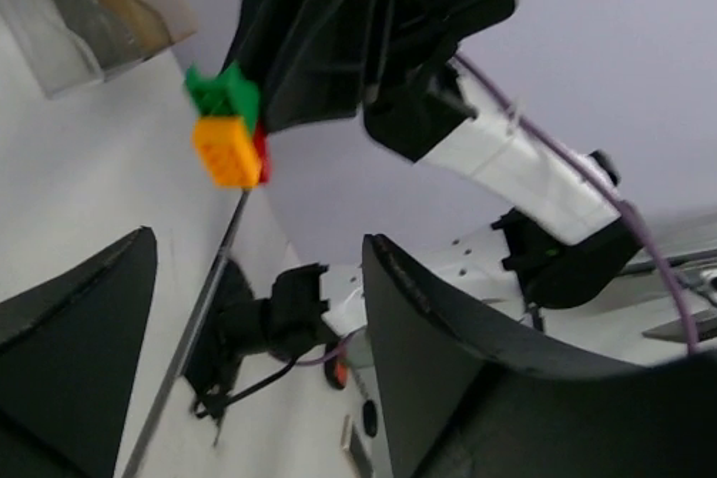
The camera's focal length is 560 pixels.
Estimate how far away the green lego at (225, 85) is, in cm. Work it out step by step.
Actual size ~ 1.8 cm
Edges: (214, 116), (234, 64)
Size in the image = sqrt((234 - 214)**2 + (116 - 64)**2) = 56 px
Distance from the camera = focal length * actual size / size in the image = 560 * 1.8 / 56 = 18.0 cm
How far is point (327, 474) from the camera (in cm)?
86.4
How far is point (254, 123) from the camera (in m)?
0.204
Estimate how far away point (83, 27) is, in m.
0.546
